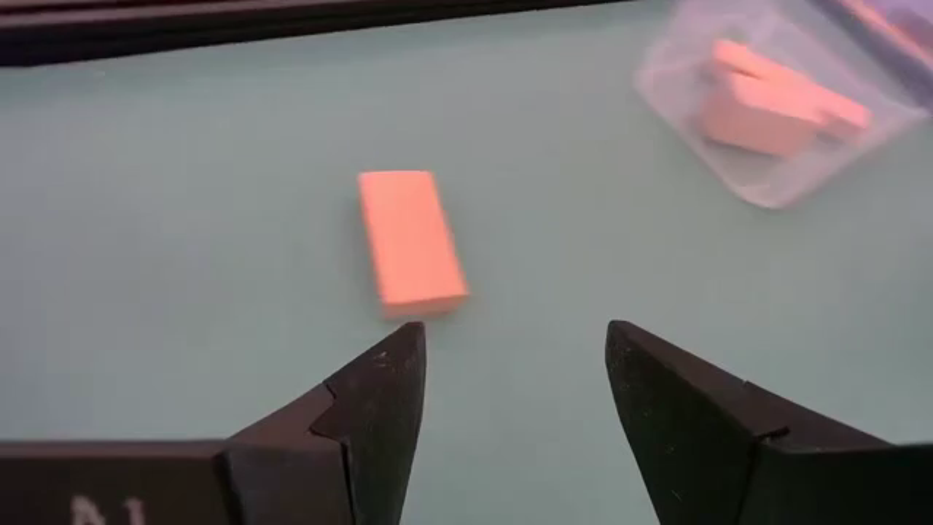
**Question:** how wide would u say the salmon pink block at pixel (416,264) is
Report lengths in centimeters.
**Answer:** ~3.2 centimeters

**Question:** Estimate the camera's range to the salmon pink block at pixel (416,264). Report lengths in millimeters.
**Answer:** ~183 millimeters

